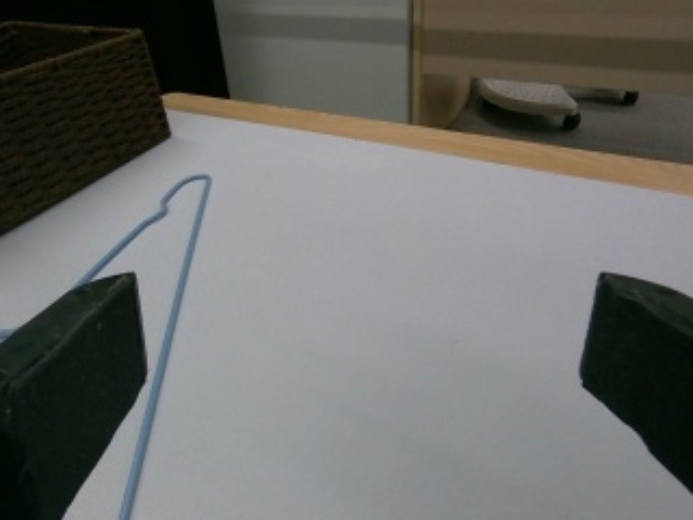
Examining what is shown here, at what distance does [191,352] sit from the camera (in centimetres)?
28.9

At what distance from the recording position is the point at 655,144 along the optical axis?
1.626 metres

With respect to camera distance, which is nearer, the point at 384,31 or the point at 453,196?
the point at 453,196

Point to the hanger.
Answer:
(180, 282)

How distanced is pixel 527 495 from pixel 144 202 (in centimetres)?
38.7

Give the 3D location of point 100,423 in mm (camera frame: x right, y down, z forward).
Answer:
(-40, 26, 74)

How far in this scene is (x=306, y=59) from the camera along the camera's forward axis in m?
1.598

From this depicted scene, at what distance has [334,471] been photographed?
0.225 m

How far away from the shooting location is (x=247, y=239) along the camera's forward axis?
37.8cm

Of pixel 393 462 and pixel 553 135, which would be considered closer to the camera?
pixel 393 462

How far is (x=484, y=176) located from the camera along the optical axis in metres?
0.426

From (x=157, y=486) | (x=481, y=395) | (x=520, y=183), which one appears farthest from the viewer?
(x=520, y=183)

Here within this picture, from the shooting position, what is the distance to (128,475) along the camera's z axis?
0.228m

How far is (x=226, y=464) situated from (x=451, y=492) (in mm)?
108

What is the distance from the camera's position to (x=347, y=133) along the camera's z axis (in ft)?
1.827

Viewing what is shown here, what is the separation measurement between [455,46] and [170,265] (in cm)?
131.8

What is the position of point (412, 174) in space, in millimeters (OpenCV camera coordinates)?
(60, -79, 438)

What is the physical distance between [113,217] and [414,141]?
32.0cm
